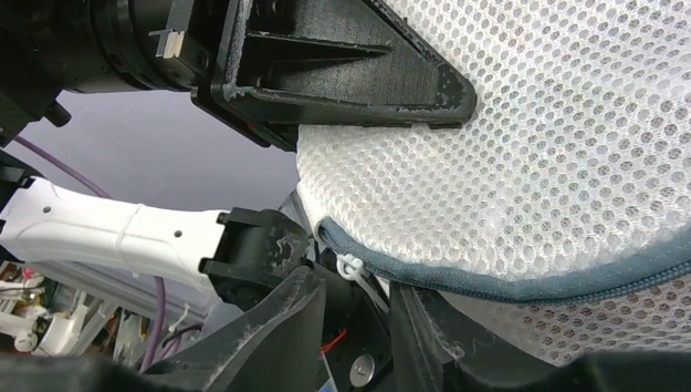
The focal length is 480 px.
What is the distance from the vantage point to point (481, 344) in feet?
0.270

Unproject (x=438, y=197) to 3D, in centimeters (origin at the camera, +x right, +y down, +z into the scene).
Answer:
(2.7, 0.1, 13.8)

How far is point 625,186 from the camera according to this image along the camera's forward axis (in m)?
0.107

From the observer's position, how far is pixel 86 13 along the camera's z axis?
0.682 feet

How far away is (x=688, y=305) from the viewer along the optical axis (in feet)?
0.382

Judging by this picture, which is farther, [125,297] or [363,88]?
[125,297]

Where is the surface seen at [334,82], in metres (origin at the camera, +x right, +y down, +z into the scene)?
(-0.004, -0.039, 0.169)

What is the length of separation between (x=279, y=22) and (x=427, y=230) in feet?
0.327

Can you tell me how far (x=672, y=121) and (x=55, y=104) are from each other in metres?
0.278

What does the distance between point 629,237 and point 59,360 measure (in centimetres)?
10.4

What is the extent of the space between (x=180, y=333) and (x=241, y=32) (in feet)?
2.139

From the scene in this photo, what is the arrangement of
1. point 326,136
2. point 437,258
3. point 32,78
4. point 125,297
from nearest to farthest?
1. point 437,258
2. point 326,136
3. point 32,78
4. point 125,297

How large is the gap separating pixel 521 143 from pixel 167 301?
70.3 centimetres

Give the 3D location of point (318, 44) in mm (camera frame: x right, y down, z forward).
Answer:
(-9, -52, 168)

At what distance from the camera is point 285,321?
0.315 feet

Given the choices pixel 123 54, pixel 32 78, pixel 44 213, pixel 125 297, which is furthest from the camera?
pixel 125 297

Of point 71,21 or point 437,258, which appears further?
point 71,21

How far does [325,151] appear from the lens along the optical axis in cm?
16.7

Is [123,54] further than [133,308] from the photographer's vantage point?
No

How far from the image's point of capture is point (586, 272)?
0.333 feet

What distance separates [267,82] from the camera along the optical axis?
17.5 cm

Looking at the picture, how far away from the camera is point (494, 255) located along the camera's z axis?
0.379 feet
